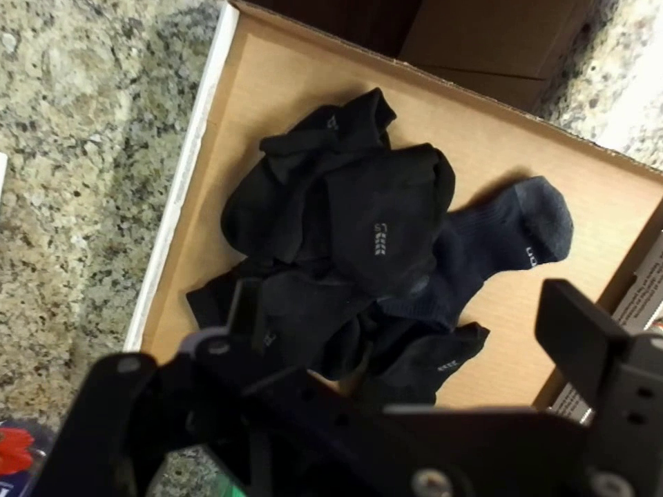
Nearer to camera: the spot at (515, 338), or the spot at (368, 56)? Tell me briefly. The spot at (368, 56) is nearer.
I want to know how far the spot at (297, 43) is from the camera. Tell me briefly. It's roughly 14.4 inches from the lens.
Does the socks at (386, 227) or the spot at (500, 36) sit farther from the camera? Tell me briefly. Probably the spot at (500, 36).
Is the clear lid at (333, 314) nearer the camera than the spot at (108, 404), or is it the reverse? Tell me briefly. No clear lid in view, so I can't say.
